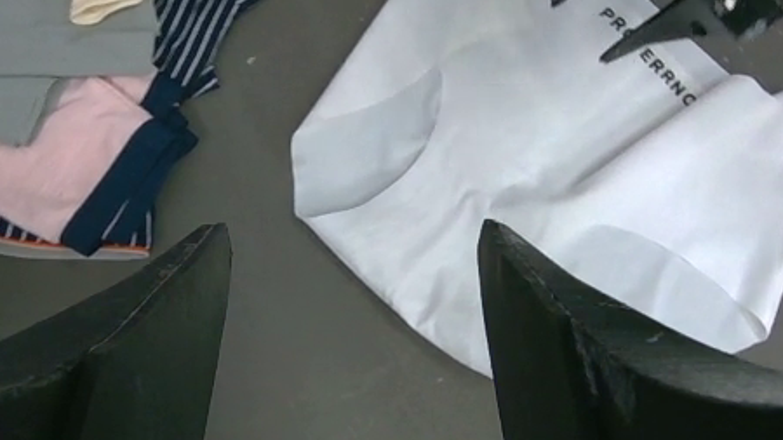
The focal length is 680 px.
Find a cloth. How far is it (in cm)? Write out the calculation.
Location: (669, 180)
Edges: (381, 10), (752, 342)
Span in the image = √((752 - 381)² + (342 - 10)²) = 498 px
Real span ≈ 25.7 cm
Distance = focal length · real span / span in the image = 680 · 25.7 / 498 = 35.1 cm
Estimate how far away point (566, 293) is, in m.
0.10
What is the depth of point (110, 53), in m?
0.31
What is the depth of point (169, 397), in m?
0.10
